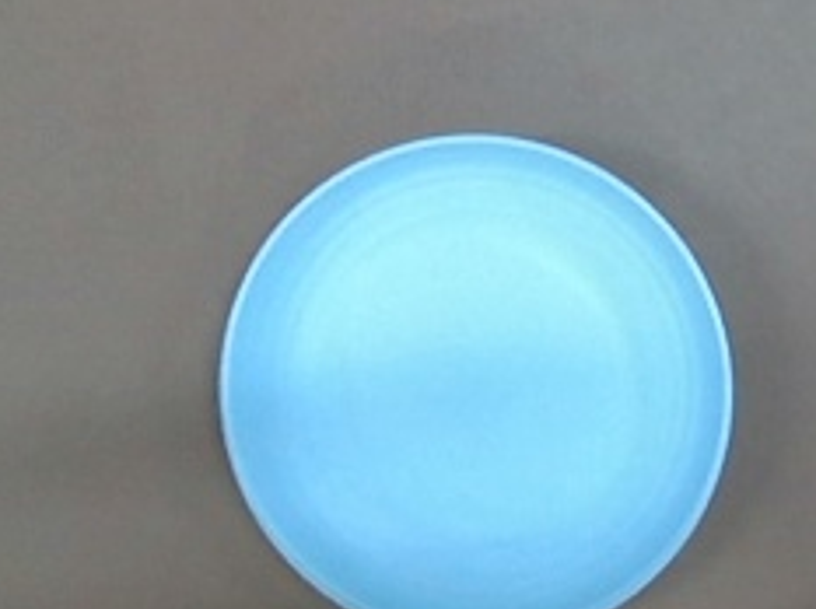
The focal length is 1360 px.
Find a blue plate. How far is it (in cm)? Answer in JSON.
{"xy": [474, 362], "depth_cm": 54.6}
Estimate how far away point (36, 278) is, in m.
0.545
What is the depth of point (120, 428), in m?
0.554
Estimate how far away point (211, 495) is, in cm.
55.8
